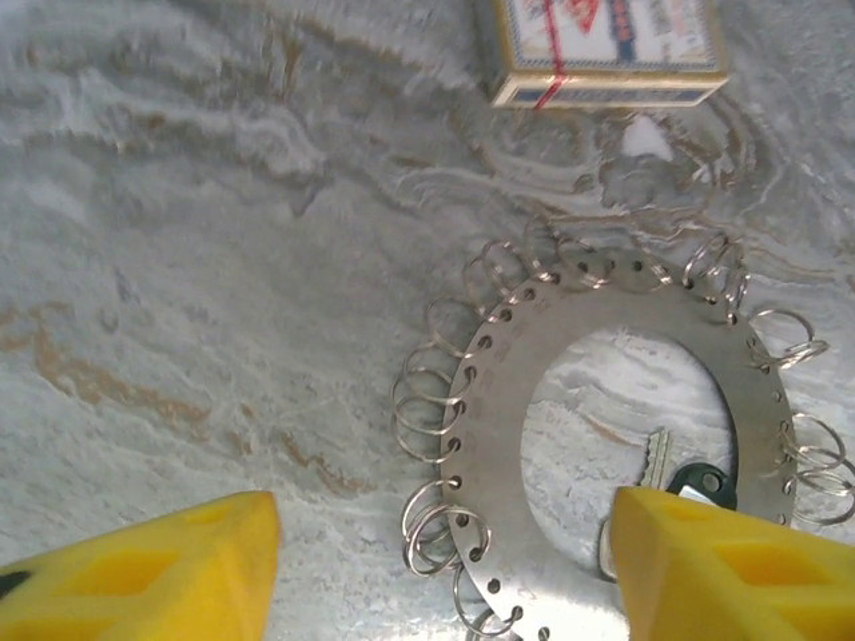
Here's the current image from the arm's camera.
Q: Which way does the black tag at 681,478 travel if it's shoved inward, toward the photo's middle, right or left?
A: left
Q: Gust hitting the black tag at 681,478 on its centre-facing side: would it move right or left in the photo?
A: right
Q: Imagine arms parked at each side of the frame. Which arm, right or left, would need to stretch less to reach the red-and-white card box at 607,46?
A: right
